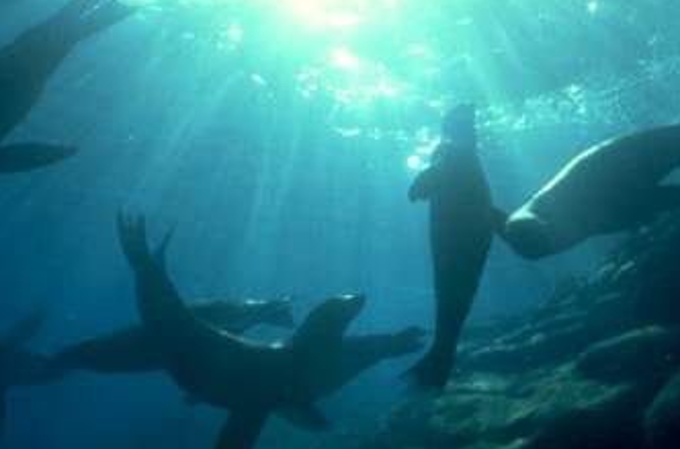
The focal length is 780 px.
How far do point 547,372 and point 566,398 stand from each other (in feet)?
10.2

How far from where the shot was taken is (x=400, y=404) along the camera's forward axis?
18803 millimetres

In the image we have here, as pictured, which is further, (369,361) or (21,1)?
(21,1)

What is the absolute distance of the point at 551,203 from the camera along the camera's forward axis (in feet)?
20.6

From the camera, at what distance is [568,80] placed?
23.3m

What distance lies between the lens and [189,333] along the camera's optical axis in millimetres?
8018

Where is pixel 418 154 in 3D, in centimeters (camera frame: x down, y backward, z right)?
(-270, -2986, 305)

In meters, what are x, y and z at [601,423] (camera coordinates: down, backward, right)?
(2.45, -9.62, 3.23)

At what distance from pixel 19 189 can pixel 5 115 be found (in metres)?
32.5

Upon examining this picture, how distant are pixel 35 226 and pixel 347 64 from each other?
26.3 meters

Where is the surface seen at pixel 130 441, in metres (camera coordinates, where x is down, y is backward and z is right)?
(9.57, -34.73, -9.27)

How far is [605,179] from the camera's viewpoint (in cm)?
630

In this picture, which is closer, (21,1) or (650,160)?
(650,160)

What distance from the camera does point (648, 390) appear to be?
10.00m

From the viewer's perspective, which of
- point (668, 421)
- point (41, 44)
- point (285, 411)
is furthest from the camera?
point (285, 411)

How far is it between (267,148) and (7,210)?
1723 cm

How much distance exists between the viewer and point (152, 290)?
7667 millimetres

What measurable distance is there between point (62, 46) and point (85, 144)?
79.3ft

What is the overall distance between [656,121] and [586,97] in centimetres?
436

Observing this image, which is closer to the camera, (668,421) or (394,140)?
(668,421)

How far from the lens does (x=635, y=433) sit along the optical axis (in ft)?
30.4

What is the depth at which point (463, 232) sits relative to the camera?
6.05 m

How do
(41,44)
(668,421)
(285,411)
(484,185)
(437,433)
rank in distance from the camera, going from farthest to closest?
(437,433)
(285,411)
(668,421)
(484,185)
(41,44)
